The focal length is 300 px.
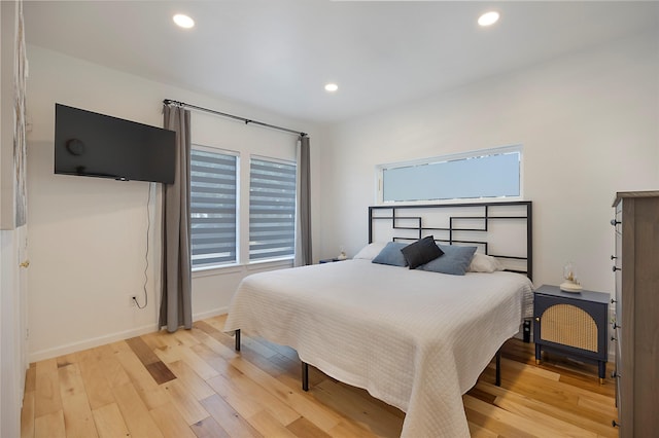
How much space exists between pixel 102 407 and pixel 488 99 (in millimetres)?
4206

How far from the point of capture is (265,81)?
3207 millimetres

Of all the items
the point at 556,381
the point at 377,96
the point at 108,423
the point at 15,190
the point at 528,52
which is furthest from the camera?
the point at 377,96

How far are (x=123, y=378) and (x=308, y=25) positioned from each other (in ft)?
9.97

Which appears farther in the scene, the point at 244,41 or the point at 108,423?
the point at 244,41

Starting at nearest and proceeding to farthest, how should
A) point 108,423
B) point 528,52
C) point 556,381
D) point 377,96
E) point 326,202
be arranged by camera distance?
point 108,423, point 556,381, point 528,52, point 377,96, point 326,202

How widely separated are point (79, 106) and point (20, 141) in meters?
1.64

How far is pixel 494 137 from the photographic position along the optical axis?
3.13 meters

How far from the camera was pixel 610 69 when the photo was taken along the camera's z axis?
8.25 ft

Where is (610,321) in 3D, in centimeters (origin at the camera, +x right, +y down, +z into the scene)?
(219, 80, 232)

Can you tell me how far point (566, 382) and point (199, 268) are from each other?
11.9ft

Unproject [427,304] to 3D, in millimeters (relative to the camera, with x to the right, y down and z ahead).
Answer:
(596, 522, 1801)

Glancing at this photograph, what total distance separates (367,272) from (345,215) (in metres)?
1.85

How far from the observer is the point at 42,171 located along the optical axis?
8.41 feet

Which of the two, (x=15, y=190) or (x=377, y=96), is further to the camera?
(x=377, y=96)

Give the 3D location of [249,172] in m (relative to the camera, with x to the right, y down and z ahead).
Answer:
(-1.08, -0.63, 4.01)

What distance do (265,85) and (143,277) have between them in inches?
96.4

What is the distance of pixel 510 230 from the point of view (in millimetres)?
3041

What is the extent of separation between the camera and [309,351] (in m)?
1.96

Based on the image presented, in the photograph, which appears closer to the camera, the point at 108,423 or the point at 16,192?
the point at 16,192

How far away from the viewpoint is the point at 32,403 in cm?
194

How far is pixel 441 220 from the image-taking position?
3.54 meters

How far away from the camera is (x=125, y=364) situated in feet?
8.09
